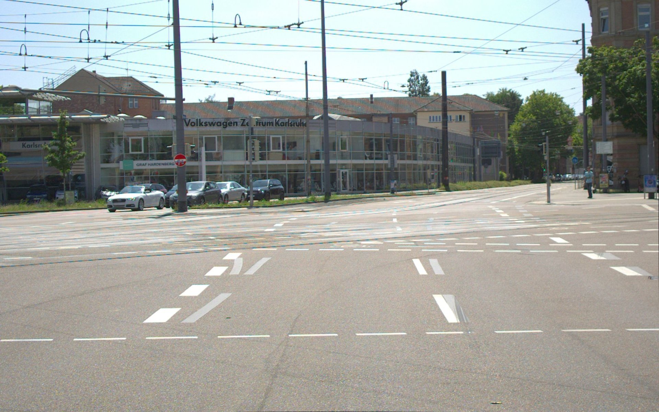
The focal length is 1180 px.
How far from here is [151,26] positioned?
29722 millimetres

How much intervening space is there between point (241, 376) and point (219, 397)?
0.92m

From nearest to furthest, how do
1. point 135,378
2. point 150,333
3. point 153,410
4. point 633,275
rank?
point 153,410 → point 135,378 → point 150,333 → point 633,275

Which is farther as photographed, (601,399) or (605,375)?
(605,375)

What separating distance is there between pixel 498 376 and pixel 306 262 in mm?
11733

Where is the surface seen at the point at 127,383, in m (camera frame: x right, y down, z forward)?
(-1.54, 1.39, 9.04)

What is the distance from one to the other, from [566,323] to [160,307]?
4939 millimetres

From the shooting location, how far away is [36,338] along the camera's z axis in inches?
463

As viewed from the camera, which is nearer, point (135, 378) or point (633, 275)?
point (135, 378)

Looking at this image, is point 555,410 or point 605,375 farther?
point 605,375

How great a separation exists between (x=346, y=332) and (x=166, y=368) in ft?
9.32

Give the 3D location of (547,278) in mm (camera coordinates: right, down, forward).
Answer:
(3412, 1182, 18244)

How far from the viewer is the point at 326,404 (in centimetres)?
819

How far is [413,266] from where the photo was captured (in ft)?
66.8

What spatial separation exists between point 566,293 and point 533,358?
6014 mm

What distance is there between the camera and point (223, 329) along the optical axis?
486 inches

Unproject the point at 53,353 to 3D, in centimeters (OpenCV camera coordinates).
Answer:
(-250, 138, 1075)

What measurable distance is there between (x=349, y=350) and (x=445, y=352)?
2.95 ft

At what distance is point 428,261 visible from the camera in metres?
21.3

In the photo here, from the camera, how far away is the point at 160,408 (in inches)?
317

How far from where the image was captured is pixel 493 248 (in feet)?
79.6

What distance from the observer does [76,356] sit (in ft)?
34.5

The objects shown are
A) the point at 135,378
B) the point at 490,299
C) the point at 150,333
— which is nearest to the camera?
the point at 135,378
